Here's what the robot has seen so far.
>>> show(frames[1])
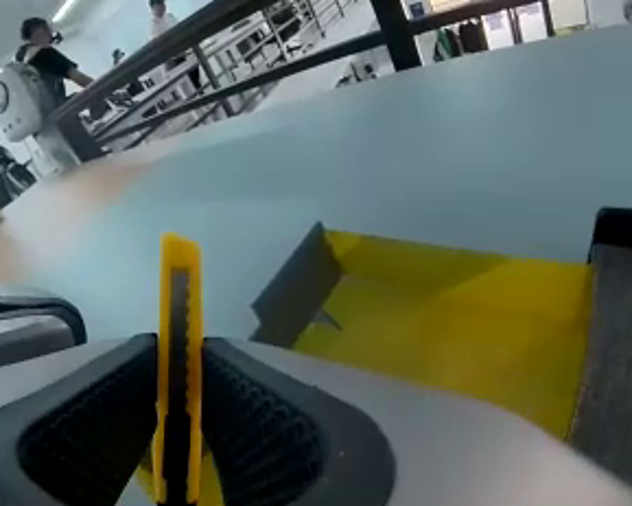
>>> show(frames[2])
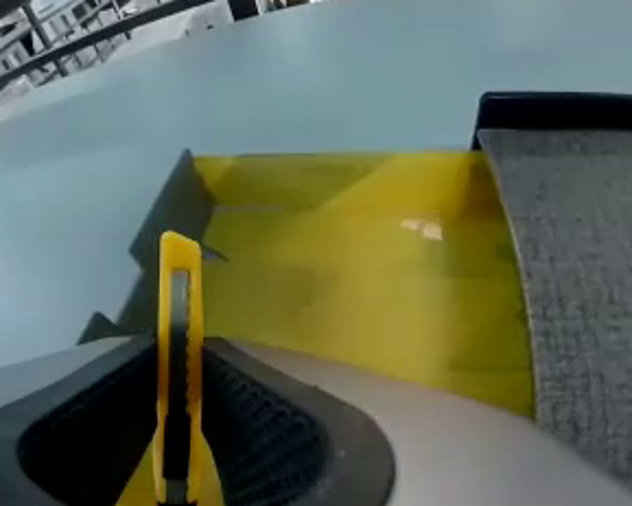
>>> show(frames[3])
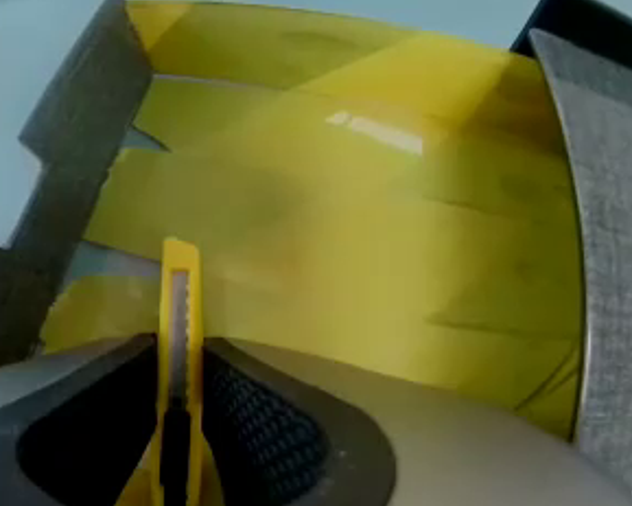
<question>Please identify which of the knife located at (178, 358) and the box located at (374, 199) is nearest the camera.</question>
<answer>knife</answer>
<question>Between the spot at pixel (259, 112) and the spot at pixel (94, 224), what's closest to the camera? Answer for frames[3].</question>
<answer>spot at pixel (94, 224)</answer>
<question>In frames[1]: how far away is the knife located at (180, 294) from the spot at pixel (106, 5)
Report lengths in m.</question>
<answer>5.80</answer>
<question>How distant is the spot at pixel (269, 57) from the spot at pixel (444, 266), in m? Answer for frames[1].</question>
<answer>3.48</answer>
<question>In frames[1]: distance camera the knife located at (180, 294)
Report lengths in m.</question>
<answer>0.11</answer>
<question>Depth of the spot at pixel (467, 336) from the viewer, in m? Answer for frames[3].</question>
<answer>0.13</answer>
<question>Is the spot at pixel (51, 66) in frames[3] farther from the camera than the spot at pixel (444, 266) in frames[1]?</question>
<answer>no</answer>
